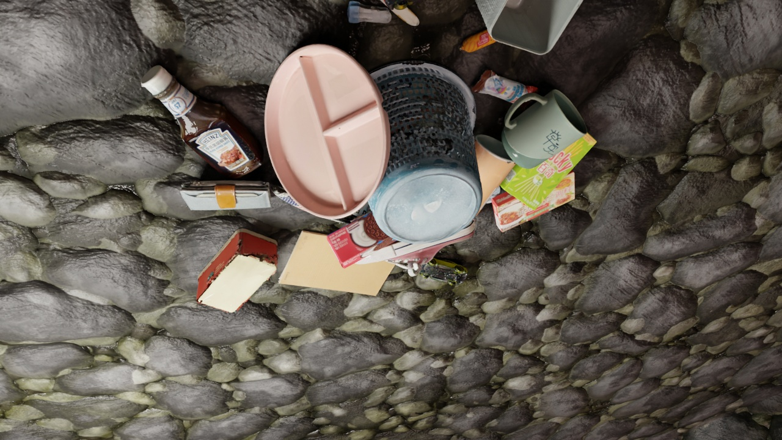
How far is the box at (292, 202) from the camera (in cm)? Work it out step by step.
Endpoints: (271, 190), (368, 212)
Real span ≈ 16.5 cm
Span in the image = √((368 - 271)² + (212 - 190)²) = 99 px
Focal length ≈ 560 px
Distance from the camera = focal length · real span / span in the image = 560 · 16.5 / 99 = 93.3 cm
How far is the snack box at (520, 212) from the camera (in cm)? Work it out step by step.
Endpoints: (494, 216), (574, 179)
Real span ≈ 16.1 cm
Span in the image = √((574 - 494)² + (216 - 179)²) = 88 px
Distance from the camera = focal length · real span / span in the image = 560 · 16.1 / 88 = 102.5 cm
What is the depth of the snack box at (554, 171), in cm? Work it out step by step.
Endpoints: (587, 133), (522, 203)
Real span ≈ 16.1 cm
Span in the image = √((587 - 522)² + (203 - 133)²) = 96 px
Distance from the camera = focal length · real span / span in the image = 560 · 16.1 / 96 = 93.9 cm
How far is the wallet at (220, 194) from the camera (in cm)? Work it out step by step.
Endpoints: (181, 195), (271, 195)
Real span ≈ 14.3 cm
Span in the image = 271 - 181 = 90 px
Distance from the camera = focal length · real span / span in the image = 560 · 14.3 / 90 = 89.0 cm
